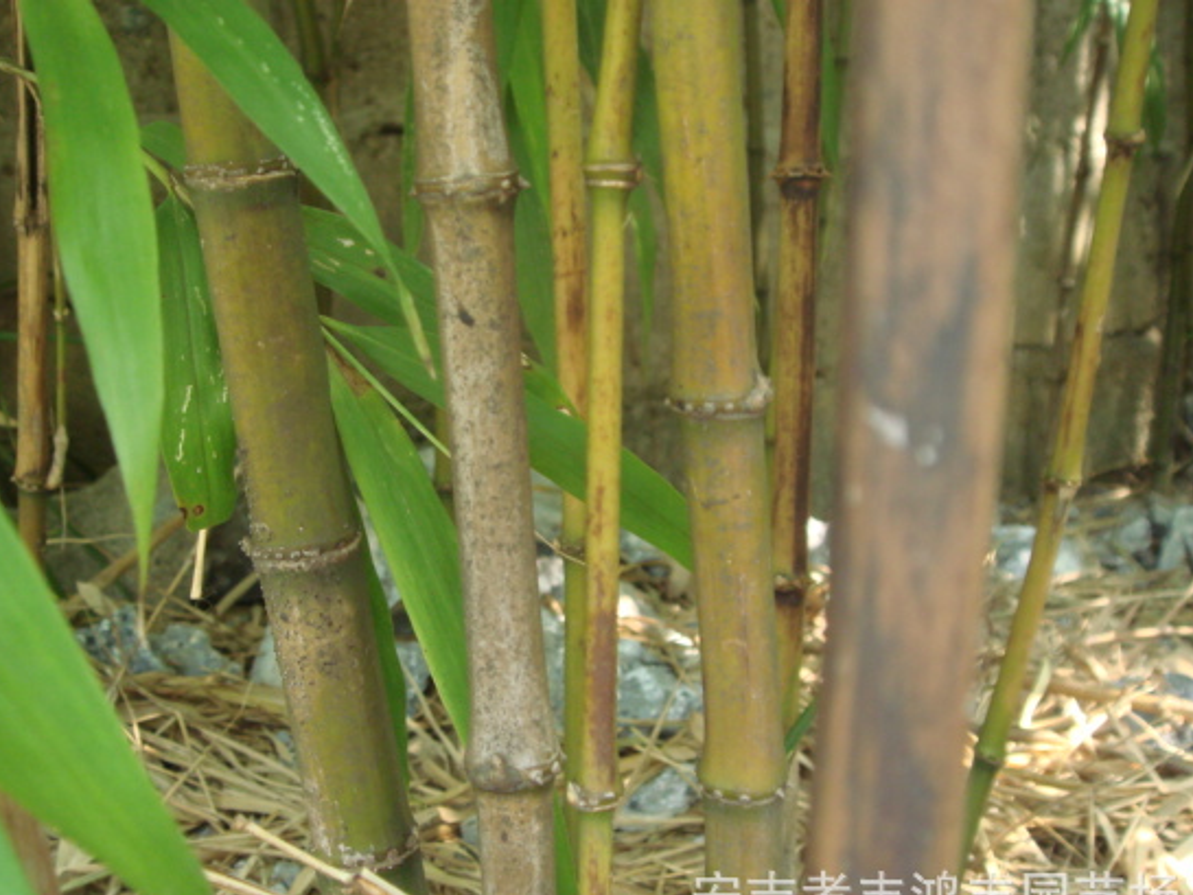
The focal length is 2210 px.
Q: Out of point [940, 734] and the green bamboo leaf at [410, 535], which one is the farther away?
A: the green bamboo leaf at [410, 535]
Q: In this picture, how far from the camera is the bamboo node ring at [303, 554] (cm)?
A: about 61 cm
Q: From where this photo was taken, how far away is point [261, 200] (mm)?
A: about 578 mm
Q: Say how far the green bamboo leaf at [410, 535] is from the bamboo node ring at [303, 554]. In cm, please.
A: about 3 cm
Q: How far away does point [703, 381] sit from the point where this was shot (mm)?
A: about 579 mm
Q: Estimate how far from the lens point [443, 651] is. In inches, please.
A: about 24 in
